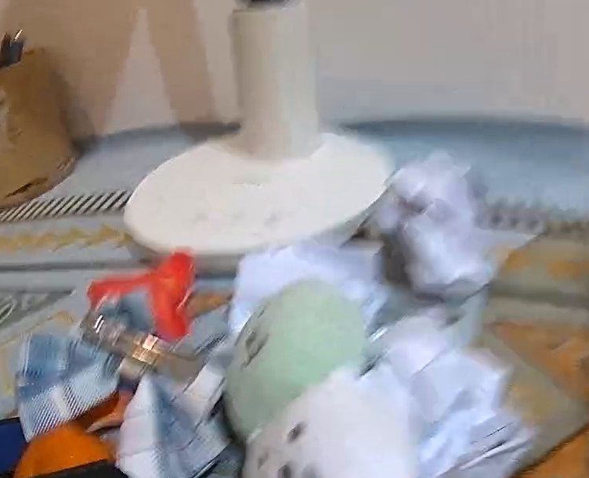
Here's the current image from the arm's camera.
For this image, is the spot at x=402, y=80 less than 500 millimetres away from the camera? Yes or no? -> yes
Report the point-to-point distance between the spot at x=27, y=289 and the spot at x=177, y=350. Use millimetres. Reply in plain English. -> My estimate is 154 millimetres.
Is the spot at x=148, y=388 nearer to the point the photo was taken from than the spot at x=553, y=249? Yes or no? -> yes
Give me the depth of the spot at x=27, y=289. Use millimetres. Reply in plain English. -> I'd estimate 257 millimetres.
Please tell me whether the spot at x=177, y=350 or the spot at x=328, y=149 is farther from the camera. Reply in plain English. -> That's the spot at x=328, y=149.
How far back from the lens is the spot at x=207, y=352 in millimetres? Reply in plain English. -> It's about 159 millimetres away.
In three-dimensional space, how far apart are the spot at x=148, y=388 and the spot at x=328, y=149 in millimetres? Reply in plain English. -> Around 202 millimetres, point to point.
